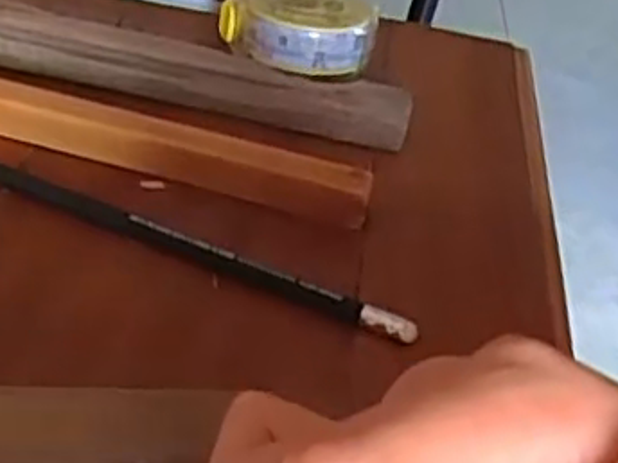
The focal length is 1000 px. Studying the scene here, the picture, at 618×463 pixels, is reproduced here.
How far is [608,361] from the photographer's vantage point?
1.594m

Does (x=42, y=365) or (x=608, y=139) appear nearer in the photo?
(x=42, y=365)

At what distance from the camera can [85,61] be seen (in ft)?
1.393

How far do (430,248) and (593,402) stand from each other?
0.210m

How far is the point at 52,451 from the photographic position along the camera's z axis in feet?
0.822

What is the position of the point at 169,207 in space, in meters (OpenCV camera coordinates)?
(-0.053, -0.009, 0.382)

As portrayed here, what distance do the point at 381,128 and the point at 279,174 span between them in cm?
7.0

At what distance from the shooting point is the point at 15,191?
1.183 feet

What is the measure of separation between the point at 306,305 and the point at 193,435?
0.092 m

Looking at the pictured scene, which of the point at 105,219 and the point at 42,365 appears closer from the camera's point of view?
the point at 42,365

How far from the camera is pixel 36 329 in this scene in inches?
12.26

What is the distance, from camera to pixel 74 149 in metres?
0.385

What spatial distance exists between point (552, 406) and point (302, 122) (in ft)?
0.885

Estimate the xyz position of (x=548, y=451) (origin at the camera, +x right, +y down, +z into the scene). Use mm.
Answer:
(38, 36, 178)

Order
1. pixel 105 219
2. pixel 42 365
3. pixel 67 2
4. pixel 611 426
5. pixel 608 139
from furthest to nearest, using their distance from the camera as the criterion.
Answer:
pixel 608 139 → pixel 67 2 → pixel 105 219 → pixel 42 365 → pixel 611 426

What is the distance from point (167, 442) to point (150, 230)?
11.0 centimetres

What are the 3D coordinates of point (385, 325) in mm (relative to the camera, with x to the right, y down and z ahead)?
(24, 31, 345)

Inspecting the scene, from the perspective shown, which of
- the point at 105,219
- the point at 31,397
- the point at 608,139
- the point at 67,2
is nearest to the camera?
the point at 31,397

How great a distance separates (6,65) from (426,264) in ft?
0.653

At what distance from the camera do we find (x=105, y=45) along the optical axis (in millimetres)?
426

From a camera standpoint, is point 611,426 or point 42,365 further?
point 42,365

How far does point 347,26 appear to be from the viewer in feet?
1.492

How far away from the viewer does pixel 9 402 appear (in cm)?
25.7
